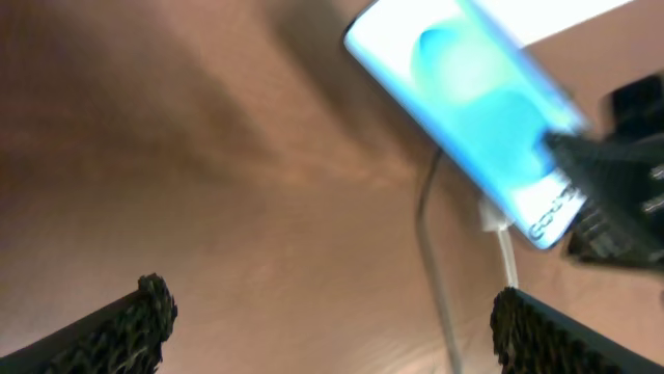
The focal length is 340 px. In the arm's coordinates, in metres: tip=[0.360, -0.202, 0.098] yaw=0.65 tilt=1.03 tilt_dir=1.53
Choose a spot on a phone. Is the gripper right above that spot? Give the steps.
Phone: at (432, 46)
Where the gripper would land: (175, 293)
Gap right in the picture ~ 0.066 m
Gap up in the picture ~ 0.121 m
Picture right, in the arm's axes = (cos(yaw), sin(yaw)) = (cos(0.65), sin(0.65)) = (0.796, 0.605)
Picture up, in the arm's axes = (-sin(yaw), cos(yaw)) = (-0.605, 0.796)
Move = gap right * picture right + gap up * picture up = 0.066 * (0.796, 0.605) + 0.121 * (-0.605, 0.796) = (-0.021, 0.136) m
New position = tip + move = (0.360, -0.202) + (-0.021, 0.136) = (0.339, -0.066) m
Length of the move = sqrt((-0.021)**2 + 0.136**2) = 0.138 m
Lined up (within 0.02 m)? 0.138 >= 0.02, so no
